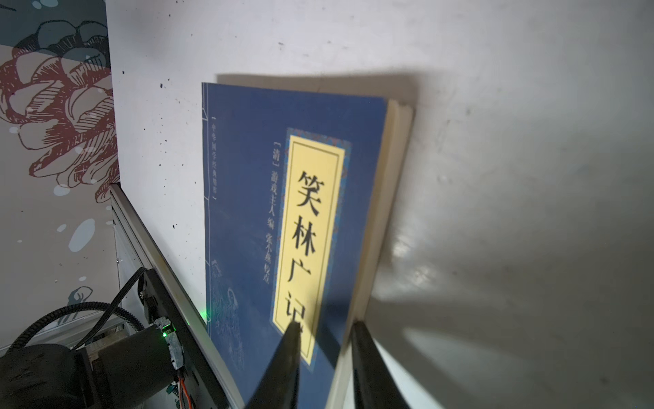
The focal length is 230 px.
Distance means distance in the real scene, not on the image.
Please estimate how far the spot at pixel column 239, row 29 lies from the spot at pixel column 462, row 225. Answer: approx. 137 mm
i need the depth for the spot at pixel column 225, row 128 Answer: approx. 127 mm
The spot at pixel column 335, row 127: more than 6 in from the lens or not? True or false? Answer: false
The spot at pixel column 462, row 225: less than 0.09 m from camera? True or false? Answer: true
